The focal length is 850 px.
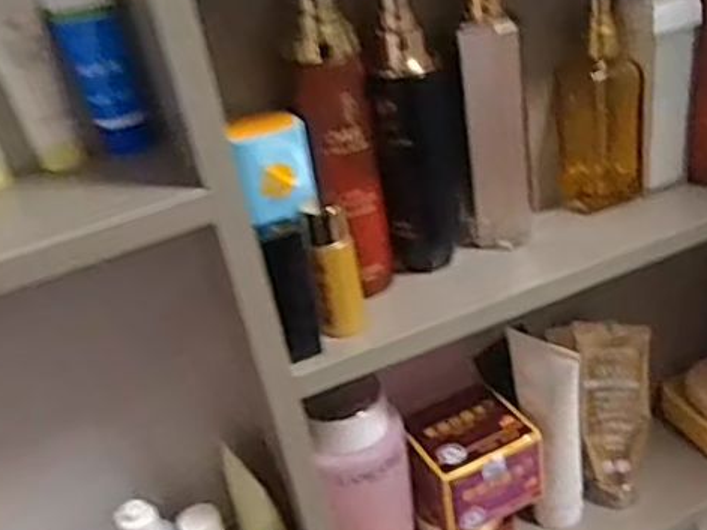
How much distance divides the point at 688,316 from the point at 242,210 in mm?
497

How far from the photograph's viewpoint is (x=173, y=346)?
1.717ft

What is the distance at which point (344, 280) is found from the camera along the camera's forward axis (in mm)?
463

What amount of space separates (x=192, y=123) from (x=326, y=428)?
0.215 meters

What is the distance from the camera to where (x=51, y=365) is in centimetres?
51.7

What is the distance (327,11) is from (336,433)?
0.242m

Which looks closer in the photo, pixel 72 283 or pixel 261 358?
pixel 261 358

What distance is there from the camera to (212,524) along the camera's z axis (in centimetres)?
53.6

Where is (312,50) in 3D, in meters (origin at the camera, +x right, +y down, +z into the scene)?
(-0.020, -0.109, 0.440)

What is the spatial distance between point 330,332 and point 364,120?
4.54 inches

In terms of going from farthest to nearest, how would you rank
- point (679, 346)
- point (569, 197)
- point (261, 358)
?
1. point (679, 346)
2. point (569, 197)
3. point (261, 358)

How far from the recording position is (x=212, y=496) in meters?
0.564

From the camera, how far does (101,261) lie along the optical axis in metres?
0.490

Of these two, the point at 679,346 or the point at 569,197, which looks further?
the point at 679,346

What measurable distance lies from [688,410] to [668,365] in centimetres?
9.2

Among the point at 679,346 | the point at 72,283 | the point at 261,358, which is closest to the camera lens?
the point at 261,358

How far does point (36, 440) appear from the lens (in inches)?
21.09

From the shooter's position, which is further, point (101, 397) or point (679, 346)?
point (679, 346)

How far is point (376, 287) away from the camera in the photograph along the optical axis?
1.626 ft

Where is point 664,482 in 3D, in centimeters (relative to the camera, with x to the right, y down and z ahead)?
(25.1, 17.7, 66.4)

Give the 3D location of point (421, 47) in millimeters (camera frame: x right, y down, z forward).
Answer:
(37, -118, 462)

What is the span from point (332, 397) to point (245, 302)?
115 millimetres

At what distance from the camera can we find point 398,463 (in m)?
0.545
